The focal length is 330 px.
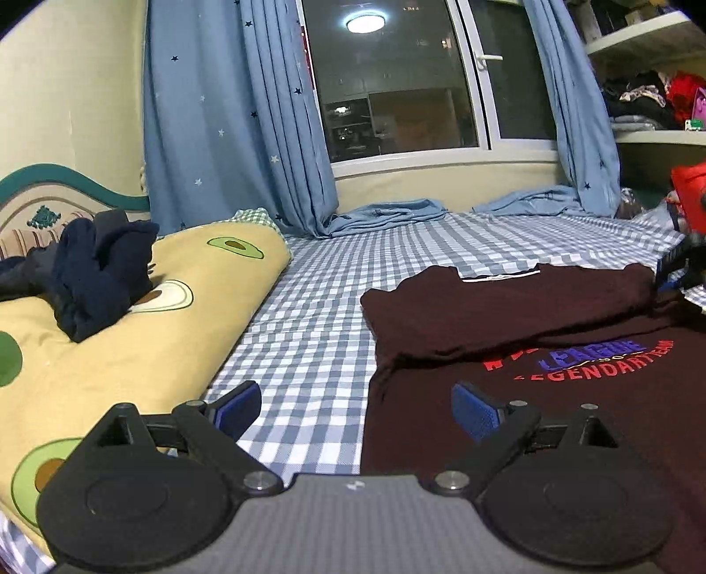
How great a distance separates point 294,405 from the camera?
33.2 centimetres

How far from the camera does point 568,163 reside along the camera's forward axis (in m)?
1.15

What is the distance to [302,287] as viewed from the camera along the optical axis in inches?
28.64

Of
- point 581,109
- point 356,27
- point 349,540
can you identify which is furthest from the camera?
point 356,27

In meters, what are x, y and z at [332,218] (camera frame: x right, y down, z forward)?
(-0.105, -0.377, 1.381)

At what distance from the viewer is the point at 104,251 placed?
1.182 ft

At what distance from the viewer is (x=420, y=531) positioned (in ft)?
0.14

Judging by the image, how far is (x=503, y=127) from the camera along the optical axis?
1357 mm

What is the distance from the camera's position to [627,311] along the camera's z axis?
0.33 meters

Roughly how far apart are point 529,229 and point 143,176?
5.601ft

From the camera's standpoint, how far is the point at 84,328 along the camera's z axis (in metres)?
0.32

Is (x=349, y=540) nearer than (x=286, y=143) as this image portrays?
Yes

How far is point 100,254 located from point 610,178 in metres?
1.66

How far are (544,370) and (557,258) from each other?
461mm

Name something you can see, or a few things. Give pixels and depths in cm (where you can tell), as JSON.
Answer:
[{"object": "bed", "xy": [336, 309], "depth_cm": 57.2}, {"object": "yellow avocado-print quilt", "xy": [133, 336], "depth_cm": 32.5}, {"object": "dark maroon T-shirt", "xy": [521, 318]}]

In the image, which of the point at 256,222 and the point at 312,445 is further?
the point at 256,222

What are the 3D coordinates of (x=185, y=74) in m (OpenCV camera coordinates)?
(-0.826, -1.114, 1.118)

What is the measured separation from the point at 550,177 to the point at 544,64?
596 millimetres
